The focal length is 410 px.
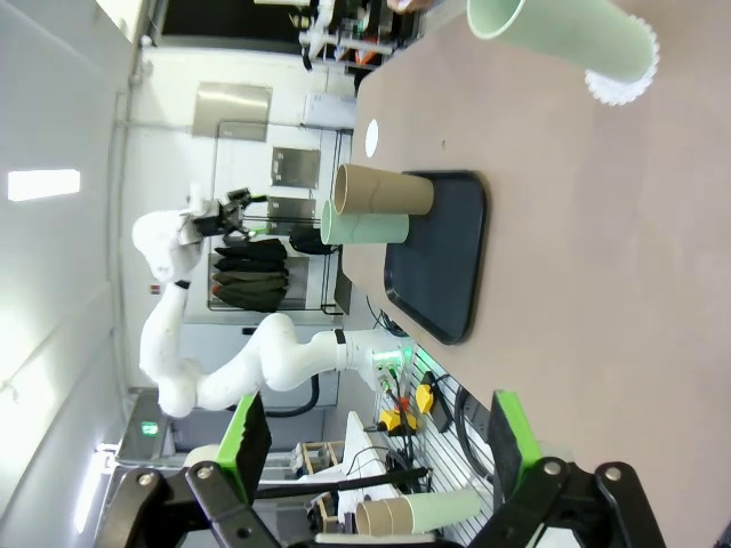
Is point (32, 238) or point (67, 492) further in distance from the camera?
point (67, 492)

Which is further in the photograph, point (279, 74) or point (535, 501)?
point (279, 74)

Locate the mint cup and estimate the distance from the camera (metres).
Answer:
(565,39), 0.248 metres

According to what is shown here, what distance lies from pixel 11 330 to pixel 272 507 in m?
2.62

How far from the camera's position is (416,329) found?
74.9 centimetres

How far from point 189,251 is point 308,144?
11.902 ft

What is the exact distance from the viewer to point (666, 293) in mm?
281

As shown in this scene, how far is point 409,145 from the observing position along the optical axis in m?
0.79

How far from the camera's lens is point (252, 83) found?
3.90 m

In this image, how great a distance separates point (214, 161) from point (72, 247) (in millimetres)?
1774

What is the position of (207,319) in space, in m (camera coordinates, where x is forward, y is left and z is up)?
(4.329, 1.770, -0.338)

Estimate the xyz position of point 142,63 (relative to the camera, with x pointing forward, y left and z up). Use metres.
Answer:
(3.469, 2.392, 2.387)

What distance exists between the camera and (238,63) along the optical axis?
380.7 centimetres

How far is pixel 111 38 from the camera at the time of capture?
2.72 metres

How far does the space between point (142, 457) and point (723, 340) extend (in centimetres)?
480.2

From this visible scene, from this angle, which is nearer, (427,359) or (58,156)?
(427,359)

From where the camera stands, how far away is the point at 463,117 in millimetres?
595

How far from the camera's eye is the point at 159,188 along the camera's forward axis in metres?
3.91
